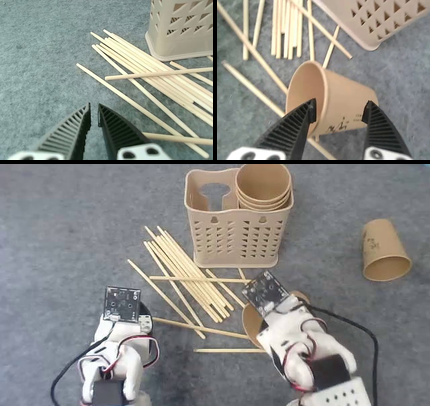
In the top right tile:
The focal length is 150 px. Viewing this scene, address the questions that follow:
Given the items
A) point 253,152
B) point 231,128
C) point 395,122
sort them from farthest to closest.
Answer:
point 395,122 → point 231,128 → point 253,152

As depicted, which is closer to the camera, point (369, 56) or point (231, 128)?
point (231, 128)

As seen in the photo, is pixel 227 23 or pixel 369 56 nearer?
pixel 227 23

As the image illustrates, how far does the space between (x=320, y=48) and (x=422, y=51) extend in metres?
0.18

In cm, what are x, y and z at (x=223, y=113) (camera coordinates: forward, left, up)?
(17.2, 11.8, -3.8)

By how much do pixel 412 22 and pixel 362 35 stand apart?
0.235ft

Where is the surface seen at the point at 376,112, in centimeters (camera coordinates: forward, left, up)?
(11.3, -3.7, -2.5)

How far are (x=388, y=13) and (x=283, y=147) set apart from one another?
0.17 meters

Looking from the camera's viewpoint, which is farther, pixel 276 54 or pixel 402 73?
pixel 402 73

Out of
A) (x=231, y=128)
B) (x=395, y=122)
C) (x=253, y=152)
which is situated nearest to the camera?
(x=253, y=152)

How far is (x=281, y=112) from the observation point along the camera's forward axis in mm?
183

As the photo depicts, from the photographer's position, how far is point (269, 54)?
19.5 cm

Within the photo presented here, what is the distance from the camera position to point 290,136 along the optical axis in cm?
8.8

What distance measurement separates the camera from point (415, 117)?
0.24m

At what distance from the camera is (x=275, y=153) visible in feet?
0.24

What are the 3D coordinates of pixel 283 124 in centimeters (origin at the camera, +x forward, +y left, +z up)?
(9.7, 2.8, -2.8)

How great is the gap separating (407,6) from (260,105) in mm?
192

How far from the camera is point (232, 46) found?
0.18 metres

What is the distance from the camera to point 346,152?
200 millimetres

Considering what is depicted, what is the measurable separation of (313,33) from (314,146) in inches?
5.98

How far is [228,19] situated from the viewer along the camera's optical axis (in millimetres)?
186

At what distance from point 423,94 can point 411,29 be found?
4.46 inches

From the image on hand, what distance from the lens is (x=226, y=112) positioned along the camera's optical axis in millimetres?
173
